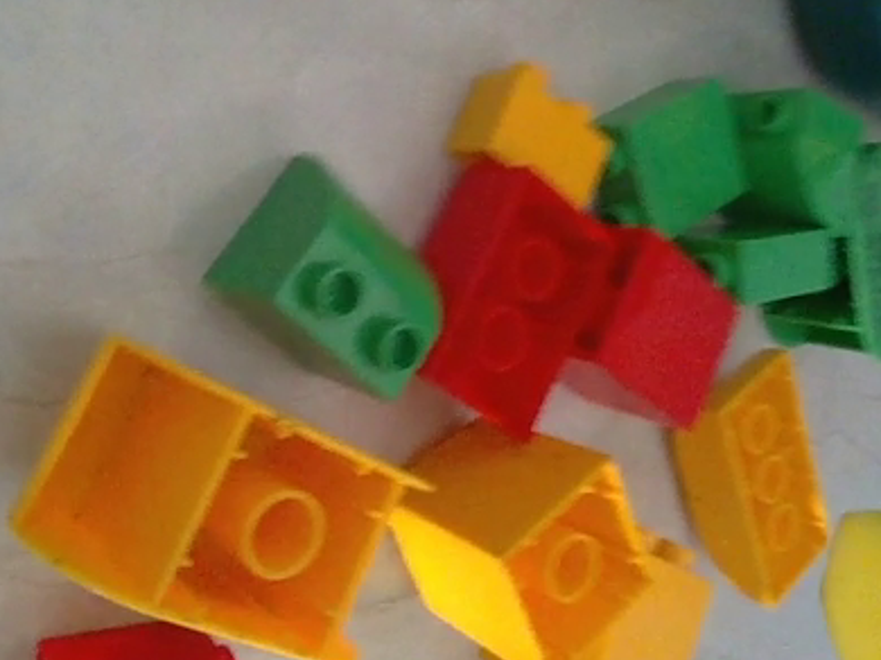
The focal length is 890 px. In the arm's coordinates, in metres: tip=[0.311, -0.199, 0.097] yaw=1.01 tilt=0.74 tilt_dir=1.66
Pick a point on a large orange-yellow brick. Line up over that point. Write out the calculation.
Large orange-yellow brick: at (213, 507)
Going straight down, the gripper lands at: (223, 472)
Gap right in the image ≈ 0.001 m
Gap up in the image ≈ -0.008 m
Image right, in the arm's axes = (cos(yaw), sin(yaw)) = (cos(1.01), sin(1.01)) = (0.532, 0.847)
Image up, in the arm's axes = (-sin(yaw), cos(yaw)) = (-0.847, 0.532)
Move = gap right × image right + gap up × image up = 0.001 × (0.532, 0.847) + (-0.008) × (-0.847, 0.532) = (0.007, -0.003) m
New position = tip + move = (0.311, -0.199) + (0.007, -0.003) = (0.318, -0.202) m
Length of the move = √(0.007² + (-0.003)²) = 0.008 m
Lined up already (within 0.02 m)? 0.008 < 0.02, so yes
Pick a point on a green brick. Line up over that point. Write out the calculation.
Green brick: at (326, 281)
Going straight down, the gripper lands at: (223, 472)
Gap right in the image ≈ 0.022 m
Gap up in the image ≈ 0.025 m
Image right, in the arm's axes = (cos(yaw), sin(yaw)) = (cos(1.01), sin(1.01)) = (0.532, 0.847)
Image up, in the arm's axes = (-sin(yaw), cos(yaw)) = (-0.847, 0.532)
Move = gap right × image right + gap up × image up = 0.022 × (0.532, 0.847) + 0.025 × (-0.847, 0.532) = (-0.009, 0.032) m
New position = tip + move = (0.311, -0.199) + (-0.009, 0.032) = (0.302, -0.167) m
Length of the move = √((-0.009)² + 0.032²) = 0.033 m
Lined up already (within 0.02 m)? 0.033 ≥ 0.02, so no
